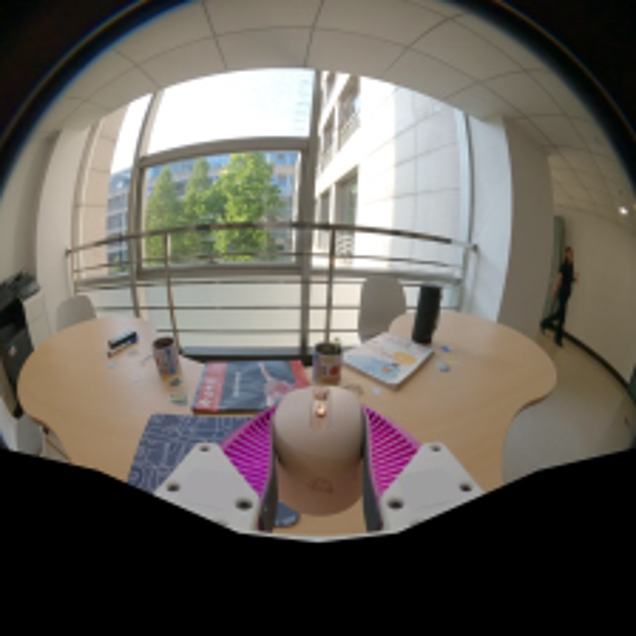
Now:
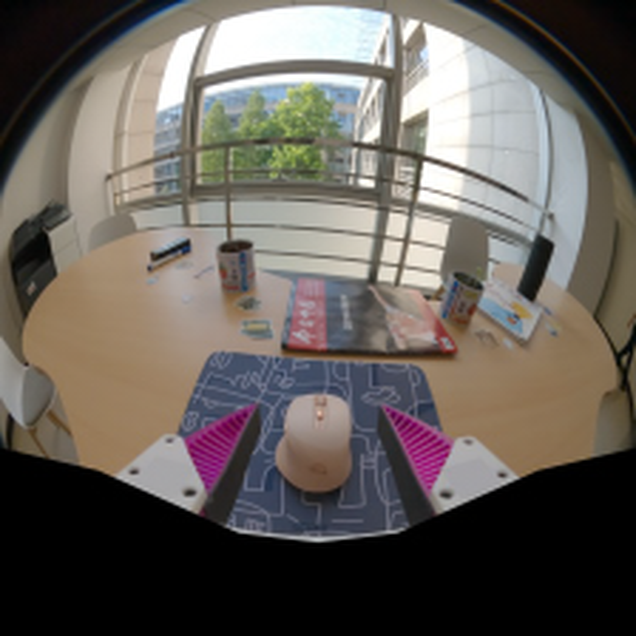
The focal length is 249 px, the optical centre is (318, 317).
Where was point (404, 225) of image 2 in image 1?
[325, 293]
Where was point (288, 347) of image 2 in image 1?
[195, 410]
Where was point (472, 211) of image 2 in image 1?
[388, 266]
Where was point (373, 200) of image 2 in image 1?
[296, 274]
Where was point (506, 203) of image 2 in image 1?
[422, 249]
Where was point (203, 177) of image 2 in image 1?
[147, 262]
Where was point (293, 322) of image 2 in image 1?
[200, 393]
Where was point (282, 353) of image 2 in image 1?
[192, 413]
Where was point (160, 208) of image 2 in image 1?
[112, 290]
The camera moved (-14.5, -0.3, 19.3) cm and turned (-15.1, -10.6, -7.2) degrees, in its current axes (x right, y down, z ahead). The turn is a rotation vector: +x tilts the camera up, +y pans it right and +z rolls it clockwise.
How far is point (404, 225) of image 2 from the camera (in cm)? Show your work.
Same point in image 1: (325, 293)
Lens distortion: too large to triangulate
Depth by eye: about 163.0 cm
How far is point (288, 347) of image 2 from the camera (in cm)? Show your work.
Same point in image 1: (195, 410)
Lens distortion: too large to triangulate
Depth by eye: about 34.8 cm
